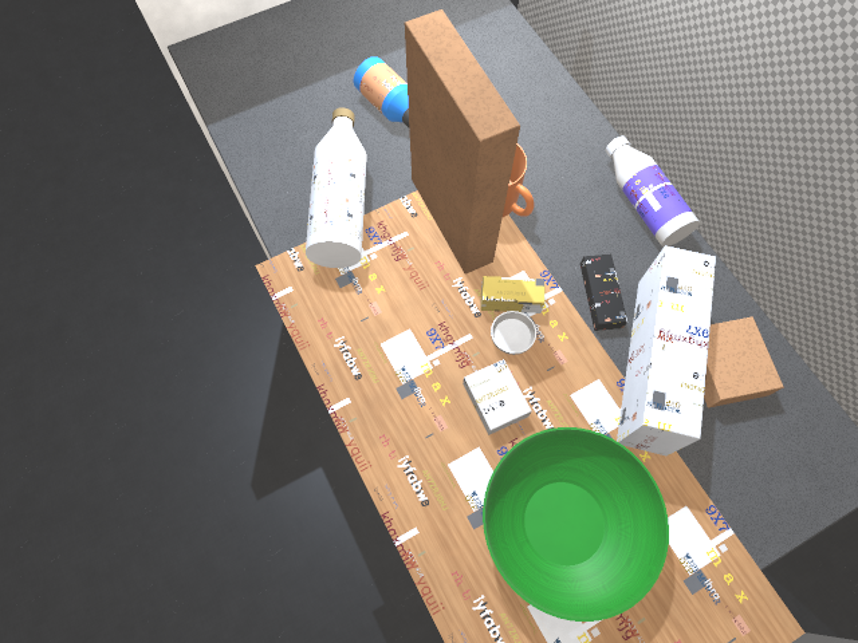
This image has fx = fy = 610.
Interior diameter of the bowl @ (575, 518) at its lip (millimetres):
179
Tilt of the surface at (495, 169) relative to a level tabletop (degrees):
90
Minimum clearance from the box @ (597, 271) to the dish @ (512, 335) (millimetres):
74
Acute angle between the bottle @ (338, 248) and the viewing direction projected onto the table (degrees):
1
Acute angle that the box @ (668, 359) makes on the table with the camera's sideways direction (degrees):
76
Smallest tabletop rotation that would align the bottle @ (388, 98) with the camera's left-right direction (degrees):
50
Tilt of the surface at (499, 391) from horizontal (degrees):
0
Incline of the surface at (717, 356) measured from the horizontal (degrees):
0
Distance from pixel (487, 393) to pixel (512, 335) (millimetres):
89
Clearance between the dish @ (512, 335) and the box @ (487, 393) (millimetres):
13
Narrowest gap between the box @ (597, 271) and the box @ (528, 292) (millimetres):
56
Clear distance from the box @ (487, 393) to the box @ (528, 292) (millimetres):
71
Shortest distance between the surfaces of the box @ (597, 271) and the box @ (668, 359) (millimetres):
11
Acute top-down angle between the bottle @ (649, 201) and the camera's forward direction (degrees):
25
